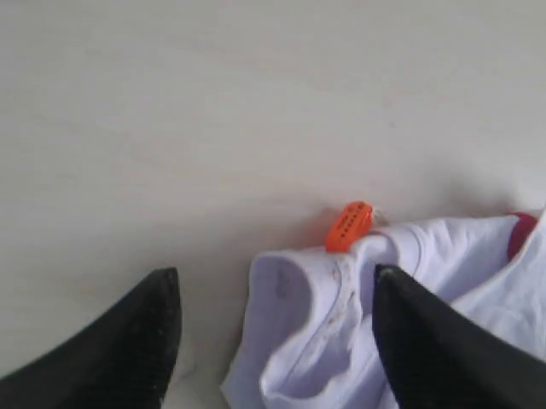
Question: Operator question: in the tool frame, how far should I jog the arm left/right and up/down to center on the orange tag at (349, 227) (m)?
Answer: The gripper should go 0.039 meters to the right and 0.027 meters down.

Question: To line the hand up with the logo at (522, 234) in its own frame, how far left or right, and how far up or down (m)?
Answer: To line the gripper up with the logo at (522, 234) in its own frame, it should move 0.167 meters to the right and 0.060 meters down.

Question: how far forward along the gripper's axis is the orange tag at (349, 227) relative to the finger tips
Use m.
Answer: 0.099 meters more.

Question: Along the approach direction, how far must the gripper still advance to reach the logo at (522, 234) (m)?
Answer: 0.155 meters or so.

